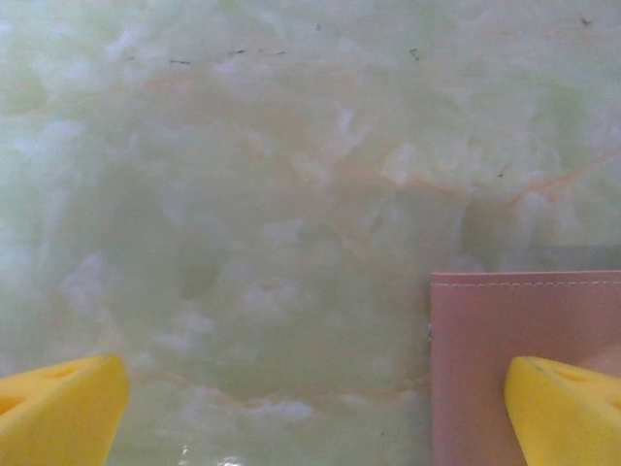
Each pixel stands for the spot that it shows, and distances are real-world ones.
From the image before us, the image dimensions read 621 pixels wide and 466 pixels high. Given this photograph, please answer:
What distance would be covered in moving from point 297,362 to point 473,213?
65 millimetres

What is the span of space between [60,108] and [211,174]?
0.046m

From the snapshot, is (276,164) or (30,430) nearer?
(30,430)

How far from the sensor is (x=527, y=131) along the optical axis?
11.1cm

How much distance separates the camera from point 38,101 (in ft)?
0.345

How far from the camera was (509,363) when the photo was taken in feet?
0.317

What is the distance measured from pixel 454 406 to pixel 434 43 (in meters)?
0.102

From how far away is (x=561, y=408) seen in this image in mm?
72

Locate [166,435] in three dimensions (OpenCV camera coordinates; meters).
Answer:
(-0.039, 0.055, 0.102)

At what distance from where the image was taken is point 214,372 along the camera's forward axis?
103 millimetres

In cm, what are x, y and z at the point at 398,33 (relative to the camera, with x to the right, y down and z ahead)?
(2.6, -5.8, 11.1)

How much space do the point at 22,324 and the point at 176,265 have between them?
0.044 metres

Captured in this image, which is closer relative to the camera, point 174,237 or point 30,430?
point 30,430

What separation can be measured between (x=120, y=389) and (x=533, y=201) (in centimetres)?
12.1

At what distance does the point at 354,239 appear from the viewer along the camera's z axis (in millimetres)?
107

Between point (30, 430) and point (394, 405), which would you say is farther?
point (394, 405)

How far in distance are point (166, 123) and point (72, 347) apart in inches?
2.60

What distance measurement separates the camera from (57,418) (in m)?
0.070

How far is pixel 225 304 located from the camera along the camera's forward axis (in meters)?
0.104

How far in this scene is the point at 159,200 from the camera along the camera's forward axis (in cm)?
10.5

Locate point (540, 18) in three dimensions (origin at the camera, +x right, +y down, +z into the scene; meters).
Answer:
(0.069, -0.064, 0.113)
